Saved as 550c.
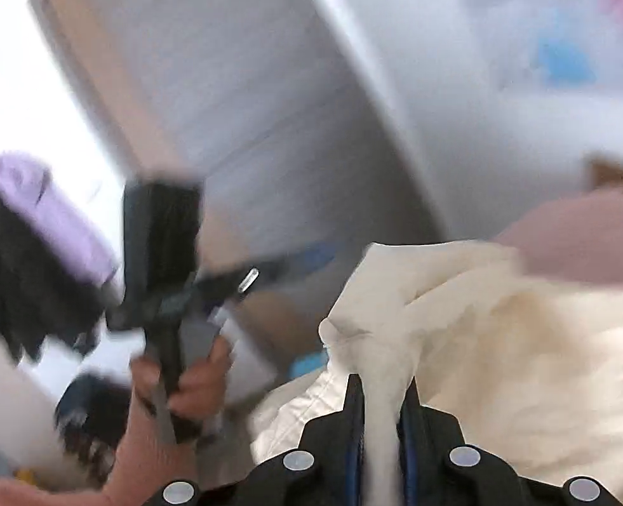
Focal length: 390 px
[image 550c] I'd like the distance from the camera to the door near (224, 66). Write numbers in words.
four feet
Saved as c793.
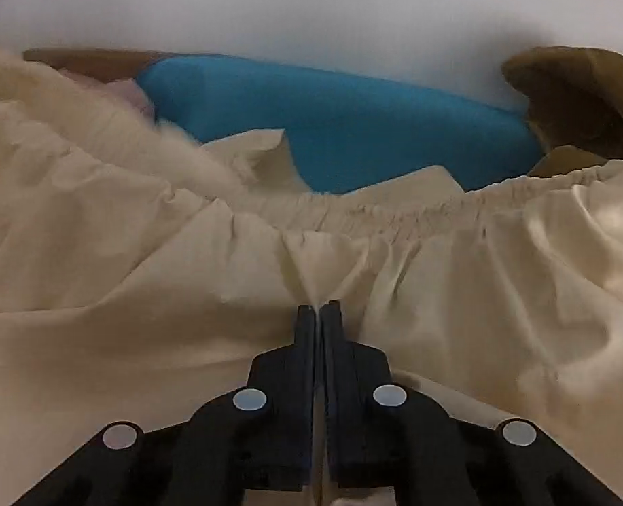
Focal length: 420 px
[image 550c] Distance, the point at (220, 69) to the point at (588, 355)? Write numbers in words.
five feet
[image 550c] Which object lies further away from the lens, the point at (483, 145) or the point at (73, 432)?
the point at (73, 432)
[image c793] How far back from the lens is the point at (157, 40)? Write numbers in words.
one foot
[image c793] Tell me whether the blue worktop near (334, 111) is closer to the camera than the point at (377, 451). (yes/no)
no
